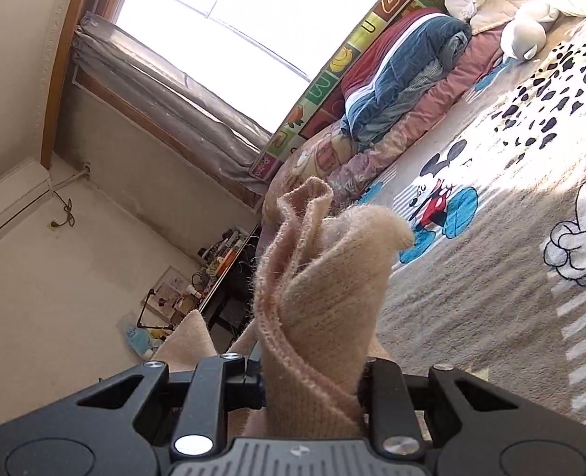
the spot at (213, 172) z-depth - 198.5 cm
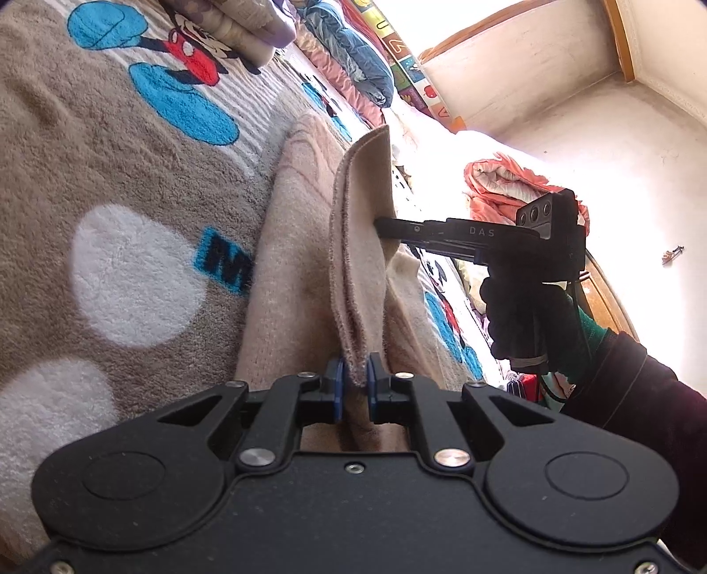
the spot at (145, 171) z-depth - 14.1 cm
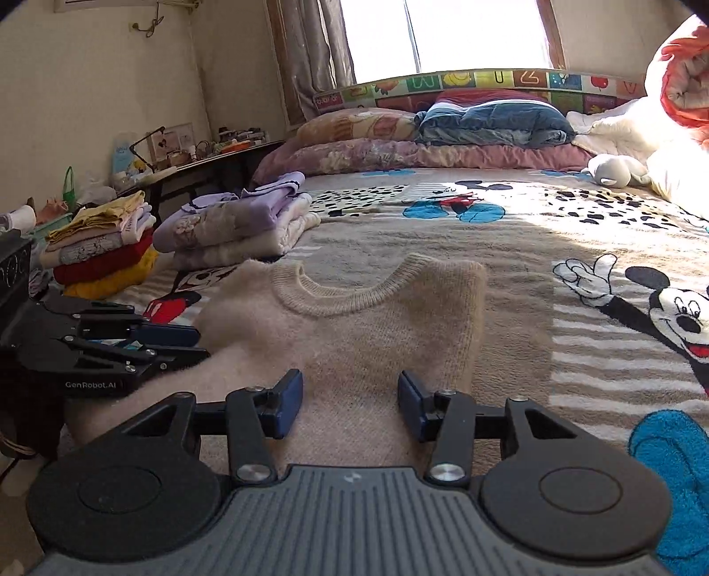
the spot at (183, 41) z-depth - 160.7 cm
